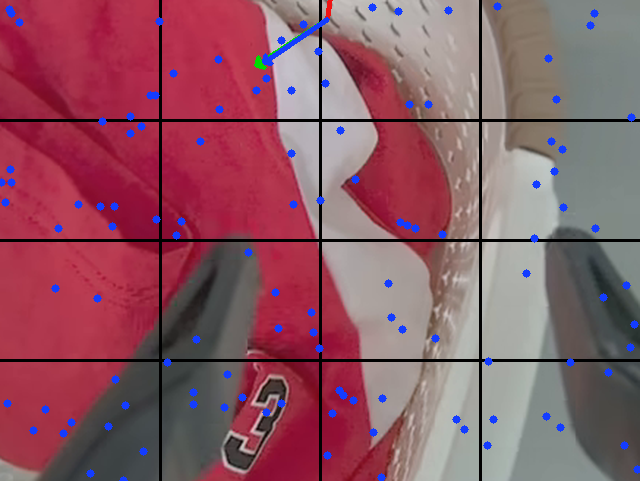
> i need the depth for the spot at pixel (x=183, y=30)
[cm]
The spot at pixel (x=183, y=30) sits about 21.0 cm away.
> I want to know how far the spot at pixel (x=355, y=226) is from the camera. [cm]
20.8 cm.
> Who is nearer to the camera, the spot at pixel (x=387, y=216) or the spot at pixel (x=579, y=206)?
Going with the spot at pixel (x=387, y=216).
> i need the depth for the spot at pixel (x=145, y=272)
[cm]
Roughly 19.4 cm from the viewpoint.
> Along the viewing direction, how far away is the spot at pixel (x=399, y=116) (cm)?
Around 21.3 cm.
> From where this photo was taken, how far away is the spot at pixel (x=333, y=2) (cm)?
Depth: 19.8 cm.
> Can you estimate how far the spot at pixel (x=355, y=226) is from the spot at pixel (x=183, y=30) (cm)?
approx 7.6 cm
